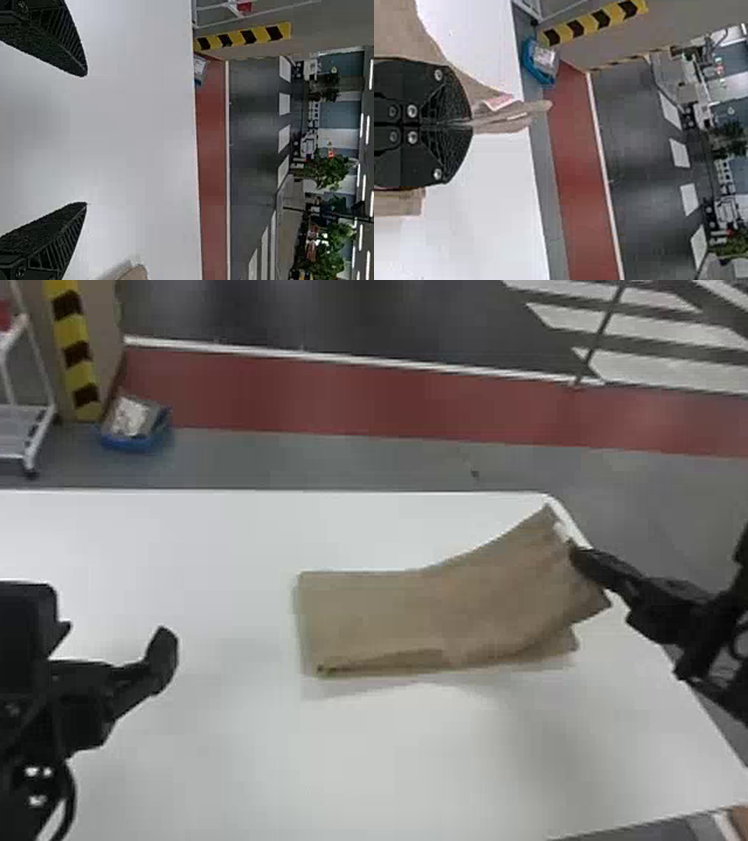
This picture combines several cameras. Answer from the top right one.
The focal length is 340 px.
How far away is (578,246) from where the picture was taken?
2.368 m

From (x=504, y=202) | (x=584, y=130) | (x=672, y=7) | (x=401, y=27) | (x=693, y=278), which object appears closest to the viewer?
(x=401, y=27)

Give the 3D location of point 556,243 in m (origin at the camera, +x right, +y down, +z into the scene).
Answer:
(-0.025, 0.632, 2.128)

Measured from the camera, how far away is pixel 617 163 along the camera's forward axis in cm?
346.6

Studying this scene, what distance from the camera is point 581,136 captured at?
111.00 inches

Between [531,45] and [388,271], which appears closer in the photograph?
[388,271]

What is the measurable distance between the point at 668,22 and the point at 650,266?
2568 millimetres

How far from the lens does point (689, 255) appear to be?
5.539 meters

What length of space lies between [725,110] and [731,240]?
537.9 cm

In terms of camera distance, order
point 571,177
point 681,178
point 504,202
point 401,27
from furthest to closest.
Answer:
1. point 681,178
2. point 571,177
3. point 504,202
4. point 401,27

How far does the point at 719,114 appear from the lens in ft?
38.027

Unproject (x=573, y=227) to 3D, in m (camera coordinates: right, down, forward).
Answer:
(0.090, 0.599, 2.367)

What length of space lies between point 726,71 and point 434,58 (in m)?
12.911

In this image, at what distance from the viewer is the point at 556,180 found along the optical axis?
90.38 inches

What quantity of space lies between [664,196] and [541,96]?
327.2 cm

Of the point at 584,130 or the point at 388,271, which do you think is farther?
the point at 584,130

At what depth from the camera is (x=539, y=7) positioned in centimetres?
236.8

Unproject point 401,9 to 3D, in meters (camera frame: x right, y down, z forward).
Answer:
(-0.169, -0.138, 0.365)

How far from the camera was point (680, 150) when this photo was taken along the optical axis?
7.110 meters

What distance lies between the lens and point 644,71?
18.734 ft

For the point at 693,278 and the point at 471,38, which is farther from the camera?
the point at 693,278

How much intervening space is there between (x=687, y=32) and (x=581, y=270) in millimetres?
1896

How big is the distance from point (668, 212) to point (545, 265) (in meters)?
4.832
